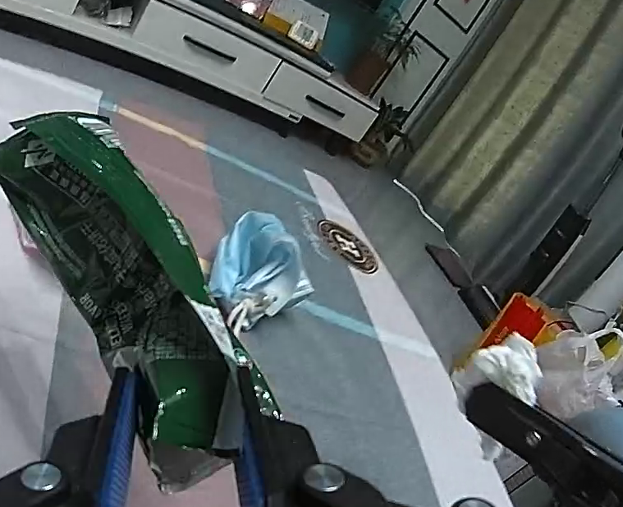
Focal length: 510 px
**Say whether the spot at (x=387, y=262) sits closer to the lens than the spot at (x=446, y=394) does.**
No.

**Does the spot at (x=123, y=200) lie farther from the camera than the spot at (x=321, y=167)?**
No.

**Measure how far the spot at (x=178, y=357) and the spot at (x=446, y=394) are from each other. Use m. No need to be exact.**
0.40 metres or so.

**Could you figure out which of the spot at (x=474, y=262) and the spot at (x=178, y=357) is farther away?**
The spot at (x=474, y=262) is further away.

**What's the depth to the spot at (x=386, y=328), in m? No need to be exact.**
It's 0.47 metres away.

